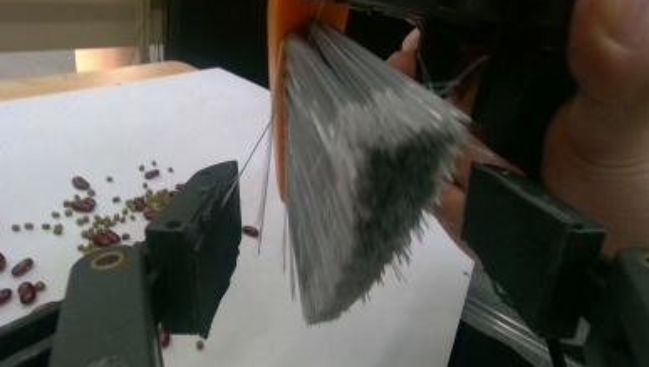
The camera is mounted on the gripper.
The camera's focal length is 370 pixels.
- the spot at (12, 129) camera range: 34.5 cm
- the spot at (445, 47) depth (from camera): 13.3 cm
- the spot at (41, 180) camera distance: 29.7 cm
- the spot at (250, 114) vs the spot at (319, 66) nearer camera: the spot at (319, 66)
